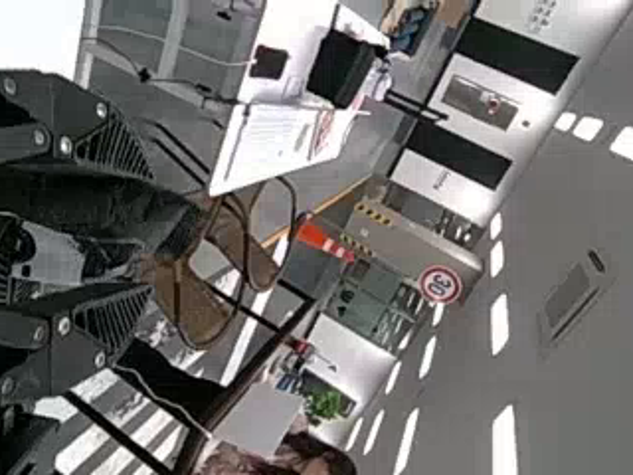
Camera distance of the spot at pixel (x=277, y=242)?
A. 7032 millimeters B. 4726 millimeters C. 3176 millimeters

B. 4726 millimeters

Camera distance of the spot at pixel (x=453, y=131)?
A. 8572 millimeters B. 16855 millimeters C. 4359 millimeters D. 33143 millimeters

A. 8572 millimeters

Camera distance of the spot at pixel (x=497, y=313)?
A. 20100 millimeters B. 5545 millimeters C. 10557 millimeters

B. 5545 millimeters

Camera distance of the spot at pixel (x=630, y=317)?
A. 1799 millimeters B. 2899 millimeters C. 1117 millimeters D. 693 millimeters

B. 2899 millimeters

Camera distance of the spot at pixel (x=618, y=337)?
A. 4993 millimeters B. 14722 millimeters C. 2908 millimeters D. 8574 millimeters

C. 2908 millimeters

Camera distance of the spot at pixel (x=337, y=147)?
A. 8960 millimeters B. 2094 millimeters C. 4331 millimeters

B. 2094 millimeters

